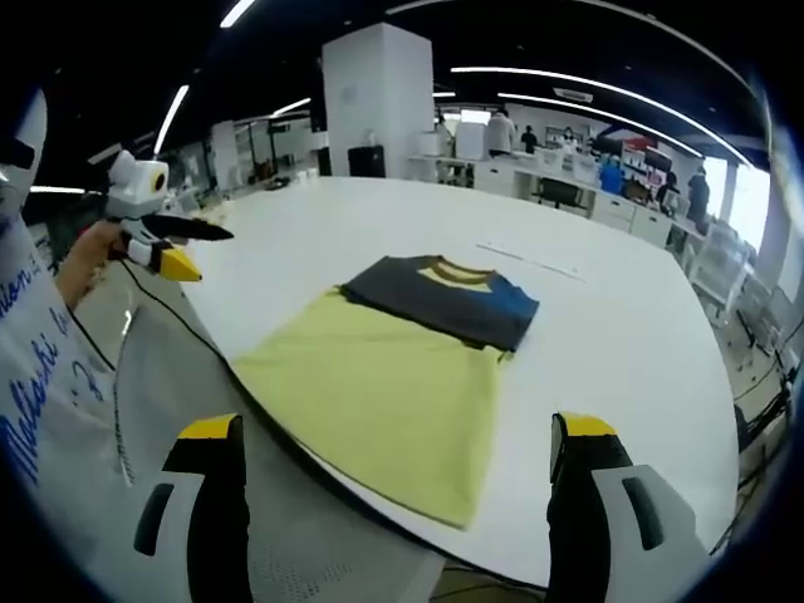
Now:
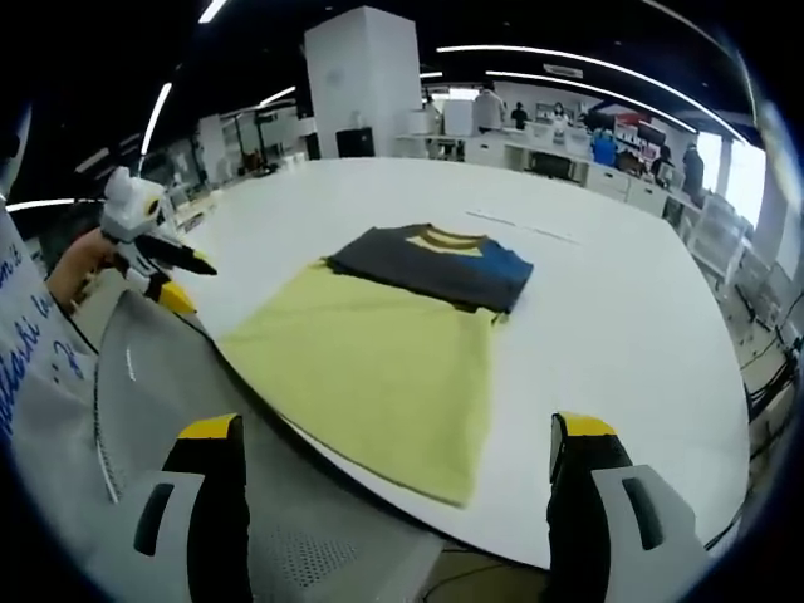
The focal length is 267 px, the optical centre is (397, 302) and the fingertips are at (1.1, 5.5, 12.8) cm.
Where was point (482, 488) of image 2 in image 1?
[484, 511]
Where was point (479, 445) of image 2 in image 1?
[482, 472]
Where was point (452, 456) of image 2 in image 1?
[457, 483]
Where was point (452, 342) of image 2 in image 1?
[461, 378]
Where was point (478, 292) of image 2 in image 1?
[486, 329]
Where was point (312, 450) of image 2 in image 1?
[320, 470]
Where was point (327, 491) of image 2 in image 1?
[334, 509]
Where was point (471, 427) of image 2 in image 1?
[476, 457]
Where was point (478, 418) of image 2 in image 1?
[482, 449]
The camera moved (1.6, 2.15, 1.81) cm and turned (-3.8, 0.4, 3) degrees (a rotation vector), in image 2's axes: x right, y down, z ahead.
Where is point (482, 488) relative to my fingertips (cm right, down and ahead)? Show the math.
In image 1: (484, 511)
Lens distortion: too large to triangulate
Depth by eye: about 17.6 cm
Right of the camera: about 7.2 cm
Down from the camera: about 15.7 cm
From the fingertips = (right, down, depth) - fingertips = (7.2, 15.7, 17.6) - (1.1, 5.5, 12.8) = (6.1, 10.2, 4.8) cm
Between the fingers? no
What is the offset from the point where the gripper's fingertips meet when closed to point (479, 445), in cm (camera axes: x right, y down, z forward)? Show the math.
In image 1: (482, 472)
Lens distortion: too large to triangulate
Depth by eye: about 20.5 cm
Right of the camera: about 7.3 cm
Down from the camera: about 12.8 cm
From the fingertips = (right, down, depth) - fingertips = (7.3, 12.8, 20.5) - (1.1, 5.5, 12.8) = (6.2, 7.3, 7.7) cm
Between the fingers? no
